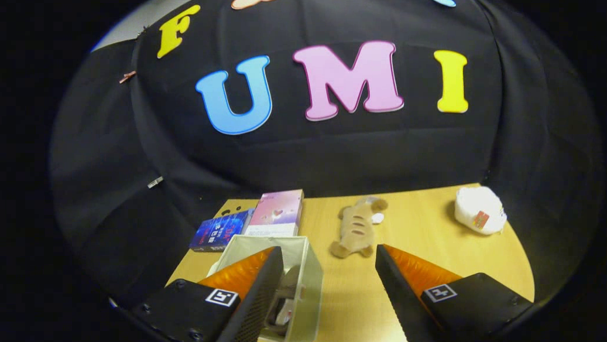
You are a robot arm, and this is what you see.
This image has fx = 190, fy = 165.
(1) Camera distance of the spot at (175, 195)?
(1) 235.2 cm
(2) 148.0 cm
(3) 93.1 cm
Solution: (3)
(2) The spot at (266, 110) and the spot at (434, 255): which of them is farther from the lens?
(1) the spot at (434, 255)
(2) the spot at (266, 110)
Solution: (2)
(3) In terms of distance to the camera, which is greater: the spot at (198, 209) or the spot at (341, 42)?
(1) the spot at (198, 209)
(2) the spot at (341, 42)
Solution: (1)
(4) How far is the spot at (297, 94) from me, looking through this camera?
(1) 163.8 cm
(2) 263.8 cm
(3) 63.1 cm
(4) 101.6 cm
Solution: (3)
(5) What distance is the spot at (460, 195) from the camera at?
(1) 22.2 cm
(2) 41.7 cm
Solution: (2)
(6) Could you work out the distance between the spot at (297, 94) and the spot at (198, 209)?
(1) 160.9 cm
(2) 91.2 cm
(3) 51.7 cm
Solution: (2)
